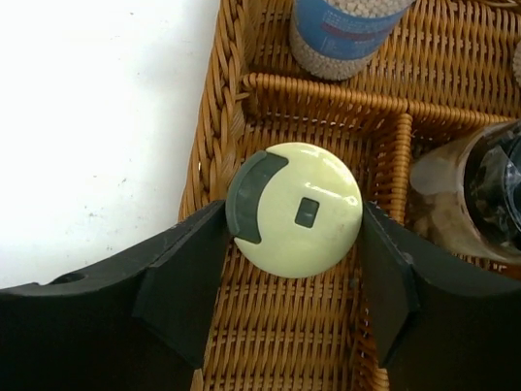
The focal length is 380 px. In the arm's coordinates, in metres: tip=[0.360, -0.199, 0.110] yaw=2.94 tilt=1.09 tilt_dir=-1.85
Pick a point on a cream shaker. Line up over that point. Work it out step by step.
Cream shaker: at (299, 196)
Spot straight below the gripper: (291, 209)
Offset right in the picture ~ 0.001 m
Offset up in the picture ~ 0.002 m
Picture right, in the arm's axes = (cos(yaw), sin(yaw)) = (cos(2.94), sin(2.94)) = (-0.980, 0.200)
Picture up, in the arm's axes = (-sin(yaw), cos(yaw)) = (-0.200, -0.980)
Move = offset right * picture right + offset up * picture up = 0.001 * (-0.980, 0.200) + 0.002 * (-0.200, -0.980) = (-0.001, -0.002) m
Goal = tip + move = (0.360, -0.199) + (-0.001, -0.002) = (0.359, -0.201) m
Distance to move = sqrt((-0.001)**2 + (-0.002)**2) = 0.002 m
Lined up before the move (within 0.02 m)? 0.002 < 0.02, so yes
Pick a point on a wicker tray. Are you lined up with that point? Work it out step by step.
Wicker tray: at (231, 55)
Spot straight below the gripper: (291, 209)
Offset right in the picture ~ -0.027 m
Offset up in the picture ~ 0.083 m
Picture right, in the arm's axes = (cos(yaw), sin(yaw)) = (cos(2.94), sin(2.94)) = (-0.980, 0.200)
Picture up, in the arm's axes = (-sin(yaw), cos(yaw)) = (-0.200, -0.980)
Move = offset right * picture right + offset up * picture up = -0.027 * (-0.980, 0.200) + 0.083 * (-0.200, -0.980) = (0.010, -0.087) m
Goal = tip + move = (0.360, -0.199) + (0.010, -0.087) = (0.370, -0.286) m
Distance to move = sqrt(0.010**2 + (-0.087)**2) = 0.088 m
Lined up (within 0.02 m)? 0.088 >= 0.02, so no
